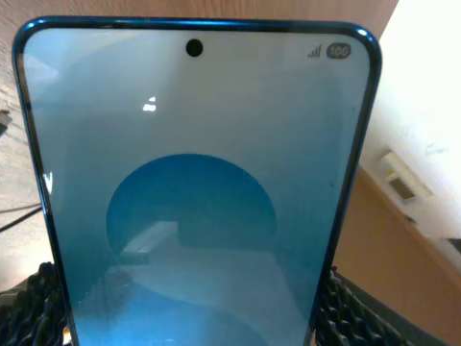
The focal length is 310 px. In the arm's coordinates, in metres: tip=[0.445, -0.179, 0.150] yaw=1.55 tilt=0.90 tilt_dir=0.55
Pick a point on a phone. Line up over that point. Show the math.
Phone: pixel (195, 115)
Going straight down, the gripper lands at: (194, 283)
Gap right in the image: about 0.019 m
Gap up in the image: about 0.039 m
Image right, in the arm's axes = (cos(yaw), sin(yaw)) = (cos(1.55), sin(1.55)) = (0.021, 1.000)
Image up, in the arm's axes = (-sin(yaw), cos(yaw)) = (-1.000, 0.021)
Move = gap right * image right + gap up * image up = 0.019 * (0.021, 1.000) + 0.039 * (-1.000, 0.021) = (-0.039, 0.020) m
Goal = tip + move = (0.445, -0.179) + (-0.039, 0.020) = (0.406, -0.159) m
Distance to move = sqrt((-0.039)^2 + 0.020^2) = 0.044 m
Already lined up (within 0.02 m)? 0.044 >= 0.02, so no
